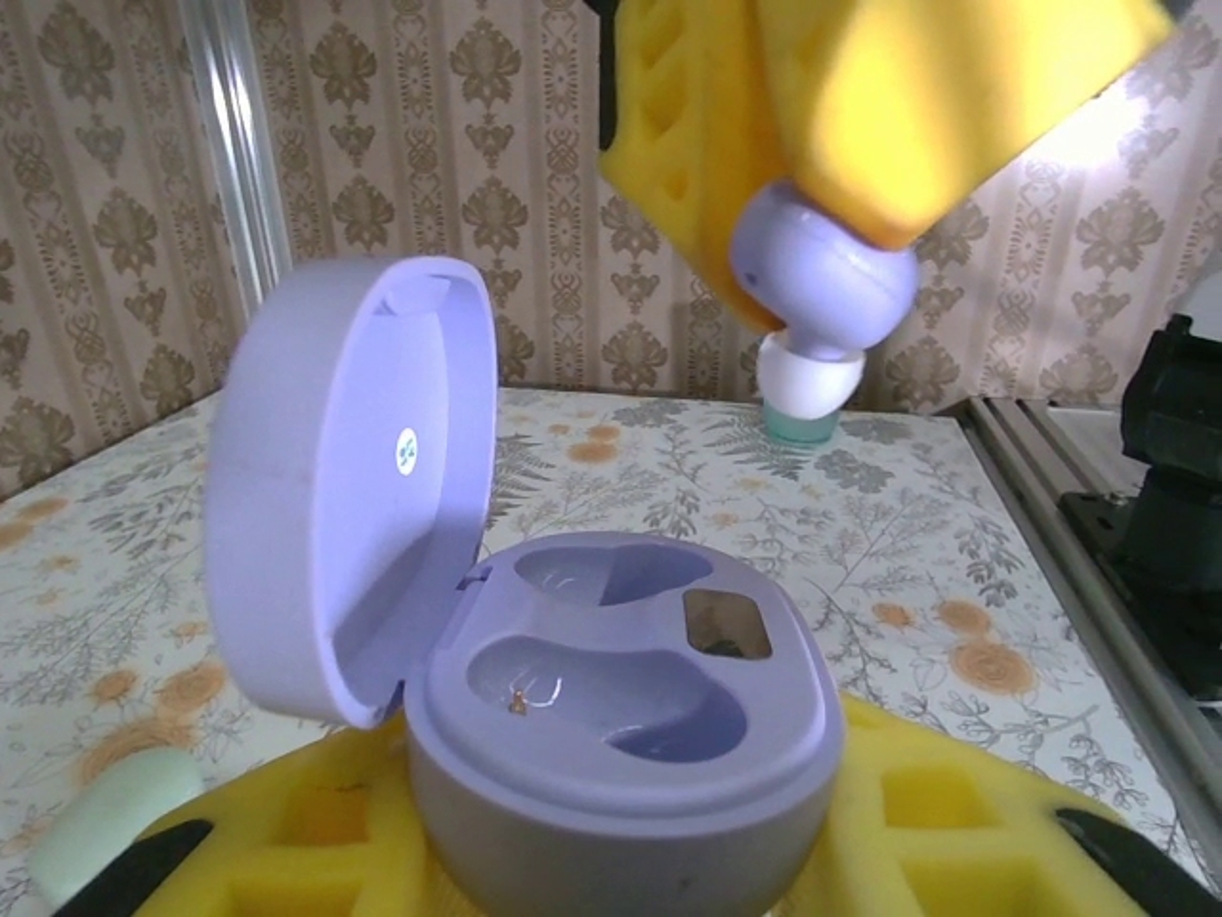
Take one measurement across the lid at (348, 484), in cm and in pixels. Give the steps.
Actual size ≈ 3.7 cm
Endpoints: (326, 719), (370, 259)
Size in the image = √((370 − 326)² + (719 − 259)²) = 462 px
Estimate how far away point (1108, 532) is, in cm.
47.1
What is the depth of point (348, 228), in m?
0.765
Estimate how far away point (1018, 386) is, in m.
0.703
